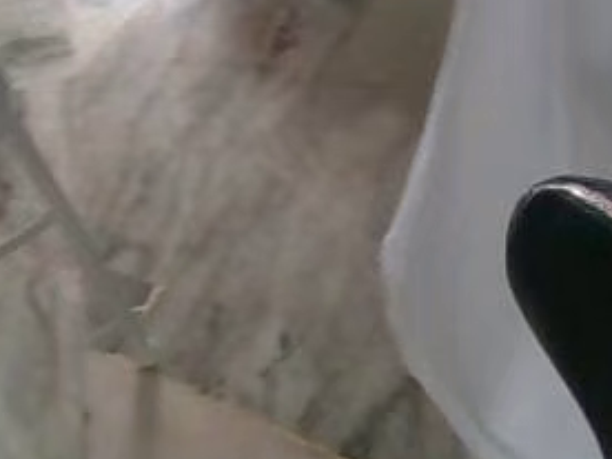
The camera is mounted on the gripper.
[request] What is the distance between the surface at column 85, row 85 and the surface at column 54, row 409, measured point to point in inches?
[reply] 18.5 in
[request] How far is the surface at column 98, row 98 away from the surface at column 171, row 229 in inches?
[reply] 10.0 in
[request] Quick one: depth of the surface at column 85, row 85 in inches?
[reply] 45.8 in
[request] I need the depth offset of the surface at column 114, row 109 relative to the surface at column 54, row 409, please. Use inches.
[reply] 10.0 in
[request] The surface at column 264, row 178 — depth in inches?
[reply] 40.5 in
